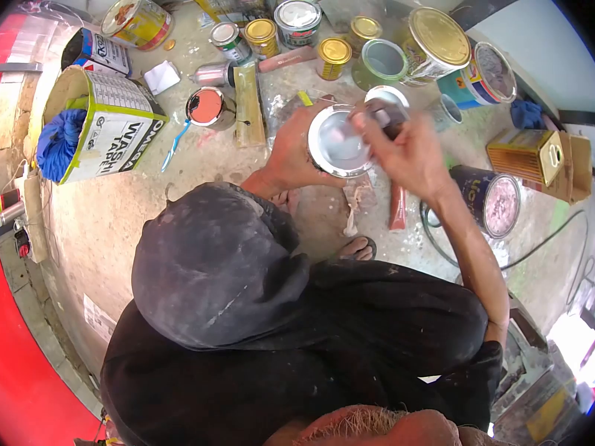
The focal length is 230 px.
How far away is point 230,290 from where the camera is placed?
12.8cm

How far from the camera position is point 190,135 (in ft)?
1.866

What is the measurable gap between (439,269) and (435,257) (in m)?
0.056

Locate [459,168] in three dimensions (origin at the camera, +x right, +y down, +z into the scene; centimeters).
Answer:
(51.0, -17.6, 57.2)

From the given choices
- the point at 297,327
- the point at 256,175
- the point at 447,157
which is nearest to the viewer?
the point at 297,327

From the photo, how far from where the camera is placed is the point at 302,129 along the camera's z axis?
30.1 centimetres

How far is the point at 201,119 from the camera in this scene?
449 mm

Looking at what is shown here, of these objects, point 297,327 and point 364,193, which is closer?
point 297,327

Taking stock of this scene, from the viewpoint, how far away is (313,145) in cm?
30.7

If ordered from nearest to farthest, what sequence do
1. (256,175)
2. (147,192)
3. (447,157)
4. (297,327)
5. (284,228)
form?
(297,327)
(256,175)
(284,228)
(447,157)
(147,192)

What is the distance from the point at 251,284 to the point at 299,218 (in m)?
0.486

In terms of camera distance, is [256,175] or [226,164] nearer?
[256,175]

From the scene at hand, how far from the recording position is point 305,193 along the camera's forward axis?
0.607 meters

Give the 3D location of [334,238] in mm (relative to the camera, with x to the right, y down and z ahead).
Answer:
(103, 43, 637)

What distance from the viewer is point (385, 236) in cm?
63.7

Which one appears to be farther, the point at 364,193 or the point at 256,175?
the point at 364,193

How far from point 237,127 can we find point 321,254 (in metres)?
0.423

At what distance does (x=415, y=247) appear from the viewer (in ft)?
2.107

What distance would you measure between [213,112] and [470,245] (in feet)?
1.796

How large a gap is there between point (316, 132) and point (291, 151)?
0.044 metres

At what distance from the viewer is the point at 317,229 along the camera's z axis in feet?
2.071

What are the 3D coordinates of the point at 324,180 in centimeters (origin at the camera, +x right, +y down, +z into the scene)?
(4.1, -6.5, 34.5)

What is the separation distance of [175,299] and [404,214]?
0.634m
